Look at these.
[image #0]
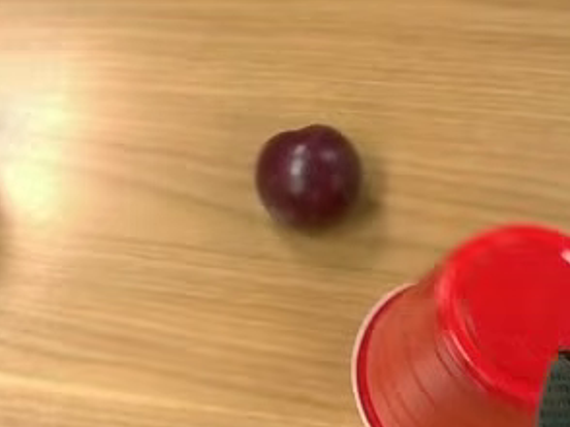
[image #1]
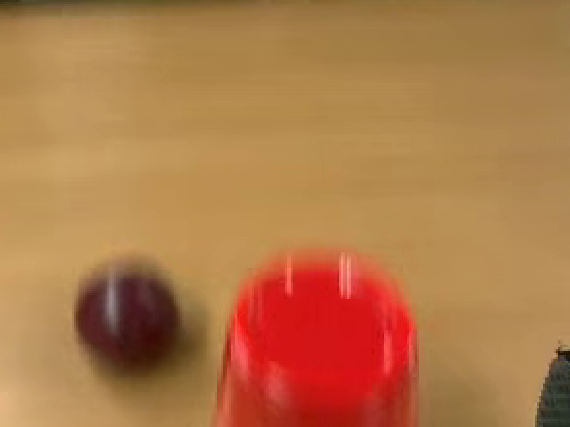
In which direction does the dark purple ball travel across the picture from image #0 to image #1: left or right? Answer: Left.
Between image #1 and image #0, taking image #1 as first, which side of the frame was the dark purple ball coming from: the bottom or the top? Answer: The bottom.
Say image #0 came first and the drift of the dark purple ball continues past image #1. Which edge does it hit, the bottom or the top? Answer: The bottom.
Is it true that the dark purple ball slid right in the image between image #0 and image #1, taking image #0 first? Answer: No.
